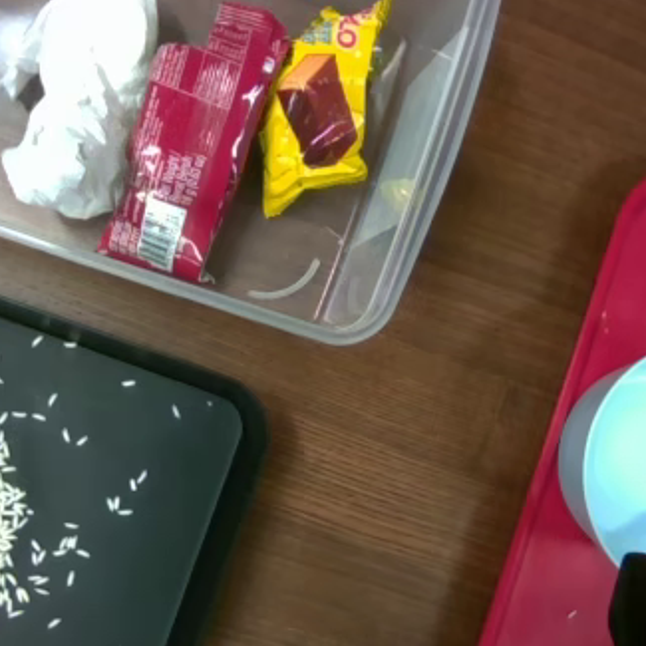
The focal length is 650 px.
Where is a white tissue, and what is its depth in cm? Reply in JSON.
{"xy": [90, 38], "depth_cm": 26.2}
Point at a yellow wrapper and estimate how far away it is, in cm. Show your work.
Location: (315, 124)
Edge pixels: (274, 99), (364, 112)
Apparent span = √((364 − 274)² + (112 − 99)²) = 91 px
Actual span ≈ 4.0 cm
Depth = focal length × actual span ÷ apparent span = 650 × 4.0 ÷ 91 = 28.6 cm
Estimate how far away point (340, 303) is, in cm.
30.8
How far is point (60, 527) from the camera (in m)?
0.29
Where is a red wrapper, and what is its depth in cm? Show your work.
Location: (209, 90)
Edge pixels: (141, 115), (245, 155)
Apparent span = √((245 − 141)² + (155 − 115)²) = 111 px
Actual span ≈ 4.5 cm
Depth = focal length × actual span ÷ apparent span = 650 × 4.5 ÷ 111 = 26.4 cm
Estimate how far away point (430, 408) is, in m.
0.32
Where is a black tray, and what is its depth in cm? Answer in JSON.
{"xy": [134, 607], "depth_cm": 29.8}
